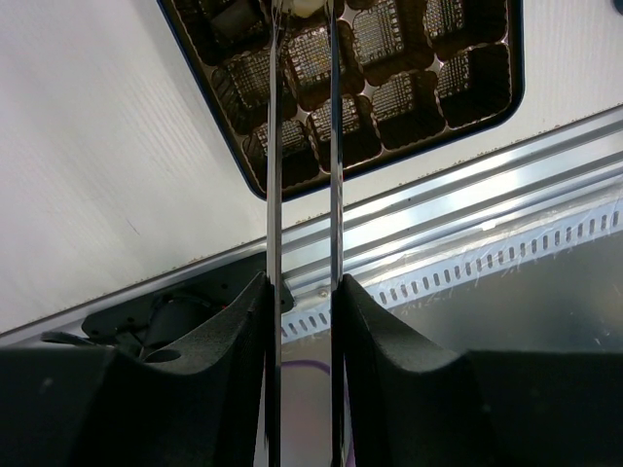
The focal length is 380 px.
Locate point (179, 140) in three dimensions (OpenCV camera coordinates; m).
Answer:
(-0.100, -0.072, 0.286)

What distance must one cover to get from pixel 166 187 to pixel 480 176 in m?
0.262

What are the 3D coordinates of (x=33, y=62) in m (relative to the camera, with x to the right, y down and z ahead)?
(-0.184, -0.114, 0.249)

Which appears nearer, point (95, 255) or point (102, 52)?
point (102, 52)

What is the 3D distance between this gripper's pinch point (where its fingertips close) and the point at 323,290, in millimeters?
229

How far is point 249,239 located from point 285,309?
0.285 feet

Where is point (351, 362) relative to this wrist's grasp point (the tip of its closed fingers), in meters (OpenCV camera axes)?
(0.014, 0.015, -0.050)

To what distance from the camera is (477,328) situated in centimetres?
42.8

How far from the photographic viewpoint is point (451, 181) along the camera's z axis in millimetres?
326

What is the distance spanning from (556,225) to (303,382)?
1.041 ft

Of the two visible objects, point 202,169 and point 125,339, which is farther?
point 125,339

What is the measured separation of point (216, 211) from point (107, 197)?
0.087m

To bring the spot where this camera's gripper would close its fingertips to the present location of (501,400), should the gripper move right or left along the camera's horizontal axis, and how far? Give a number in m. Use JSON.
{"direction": "right", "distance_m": 0.019}

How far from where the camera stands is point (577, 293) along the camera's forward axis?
41.1 cm

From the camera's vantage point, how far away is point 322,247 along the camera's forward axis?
0.351m

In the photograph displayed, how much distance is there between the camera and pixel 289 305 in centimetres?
37.9

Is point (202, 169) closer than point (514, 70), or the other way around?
point (514, 70)

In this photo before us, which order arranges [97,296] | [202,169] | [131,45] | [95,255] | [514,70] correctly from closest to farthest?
[514,70] < [131,45] < [202,169] < [95,255] < [97,296]

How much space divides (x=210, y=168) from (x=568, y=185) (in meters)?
0.311

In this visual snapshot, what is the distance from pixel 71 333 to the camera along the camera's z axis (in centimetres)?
38.0

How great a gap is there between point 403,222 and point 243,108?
170 mm

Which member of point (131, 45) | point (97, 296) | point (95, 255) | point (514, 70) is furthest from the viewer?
point (97, 296)

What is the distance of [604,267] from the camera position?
15.51 inches

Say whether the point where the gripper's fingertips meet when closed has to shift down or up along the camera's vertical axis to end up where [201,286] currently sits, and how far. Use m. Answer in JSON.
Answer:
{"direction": "down", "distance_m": 0.029}

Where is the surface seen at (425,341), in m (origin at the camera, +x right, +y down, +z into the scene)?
(0.025, 0.023, 0.085)

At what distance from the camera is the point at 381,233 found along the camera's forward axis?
34.8 cm

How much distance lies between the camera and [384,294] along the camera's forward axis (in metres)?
0.388
